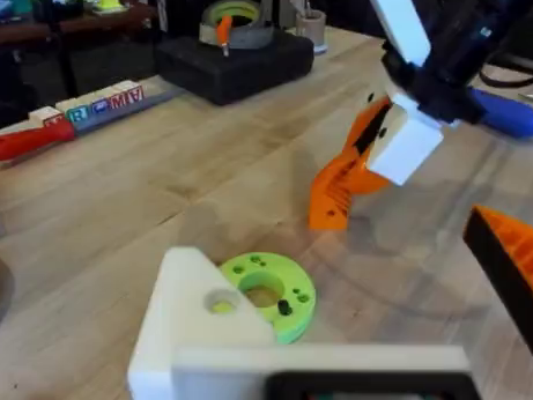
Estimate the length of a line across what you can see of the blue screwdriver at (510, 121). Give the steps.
Real span ~ 4.8 cm
Edge pixels: (506, 134), (517, 101)
Span in pixels = sqrt((517 - 506)**2 + (134 - 101)**2) = 35 px
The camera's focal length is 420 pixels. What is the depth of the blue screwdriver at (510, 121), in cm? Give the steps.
Distance = focal length * real span / span in pixels = 420 * 4.8 / 35 = 57.6 cm
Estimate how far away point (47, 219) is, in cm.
43.2
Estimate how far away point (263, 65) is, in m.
0.67
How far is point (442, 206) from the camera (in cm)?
47.4
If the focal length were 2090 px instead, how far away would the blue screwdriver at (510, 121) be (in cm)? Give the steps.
Distance = focal length * real span / span in pixels = 2090 * 4.8 / 35 = 286.6 cm
